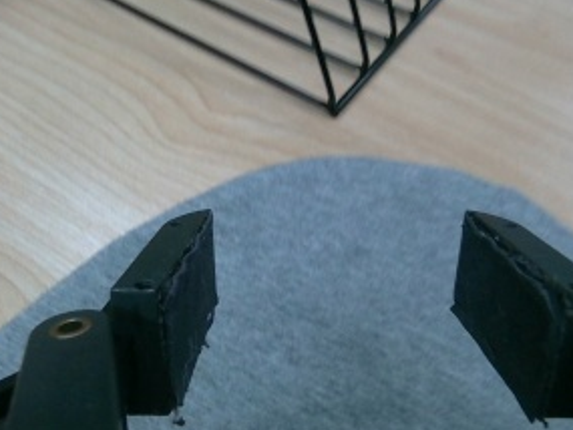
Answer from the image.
### The spot at pixel (x=441, y=197) vs the spot at pixel (x=282, y=424): is the first one nearer the camera?
no

### The spot at pixel (x=515, y=328) vs the spot at pixel (x=121, y=226): is the first one nearer the camera?
yes

### The spot at pixel (x=284, y=201) vs the spot at pixel (x=173, y=380): is the first one nearer the camera?
no

### How far is the spot at pixel (x=356, y=392) from me, looking through this camera? Tell me briefly.
Relative to the camera, the spot at pixel (x=356, y=392) sits at a depth of 137 millimeters.

